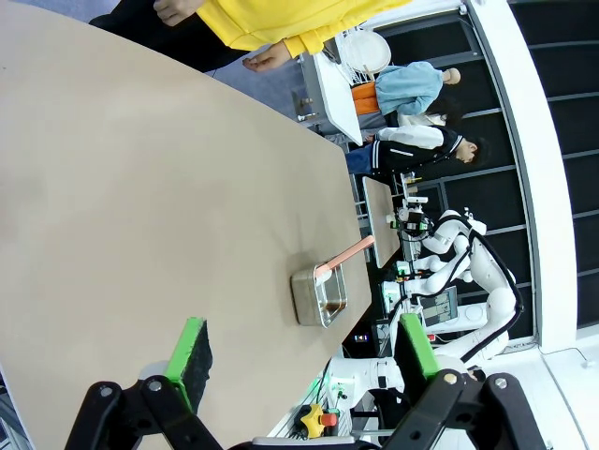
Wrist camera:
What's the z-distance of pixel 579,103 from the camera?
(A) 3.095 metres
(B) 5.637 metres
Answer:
(A) 3.095 metres
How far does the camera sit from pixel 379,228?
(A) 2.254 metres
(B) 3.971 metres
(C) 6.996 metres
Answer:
(A) 2.254 metres
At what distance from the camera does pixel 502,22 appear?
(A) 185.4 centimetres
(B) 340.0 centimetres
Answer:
(B) 340.0 centimetres
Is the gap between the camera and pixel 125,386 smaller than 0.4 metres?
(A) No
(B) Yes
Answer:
(B) Yes
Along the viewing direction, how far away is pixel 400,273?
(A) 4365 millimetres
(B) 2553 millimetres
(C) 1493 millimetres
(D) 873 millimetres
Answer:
(B) 2553 millimetres
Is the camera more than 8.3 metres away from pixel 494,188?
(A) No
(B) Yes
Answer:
(A) No
